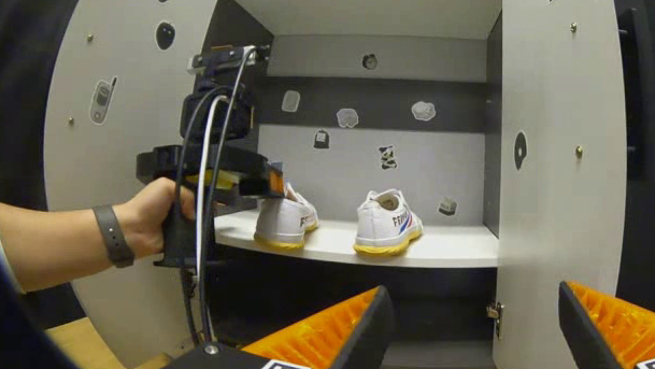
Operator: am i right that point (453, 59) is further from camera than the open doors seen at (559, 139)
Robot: yes
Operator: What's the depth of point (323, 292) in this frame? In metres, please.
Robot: Maybe 0.764 m.
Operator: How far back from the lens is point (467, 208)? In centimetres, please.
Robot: Maybe 69.5 cm.
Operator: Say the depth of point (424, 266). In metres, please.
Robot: About 0.433 m.
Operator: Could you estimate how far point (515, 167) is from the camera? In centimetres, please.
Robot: That's 32.9 cm.
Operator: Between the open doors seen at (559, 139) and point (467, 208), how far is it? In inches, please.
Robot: ~20.2 in
